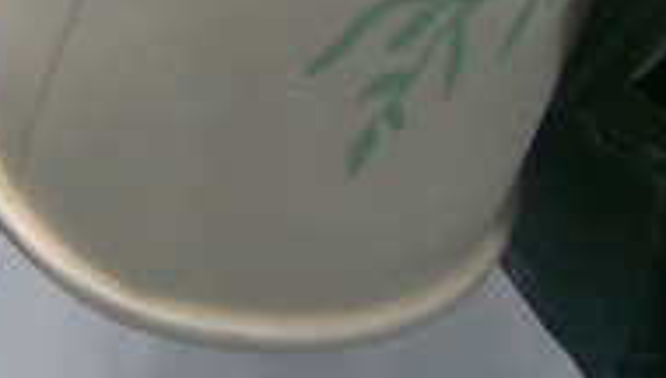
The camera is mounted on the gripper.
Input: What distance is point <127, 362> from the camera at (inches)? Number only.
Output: 6.7
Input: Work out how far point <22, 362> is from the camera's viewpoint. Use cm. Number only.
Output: 16.1
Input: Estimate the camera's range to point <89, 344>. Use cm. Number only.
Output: 16.8
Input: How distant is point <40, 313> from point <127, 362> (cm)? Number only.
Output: 2.3
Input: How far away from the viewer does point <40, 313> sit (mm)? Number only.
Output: 168
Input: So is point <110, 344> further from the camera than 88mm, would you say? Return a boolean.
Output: True
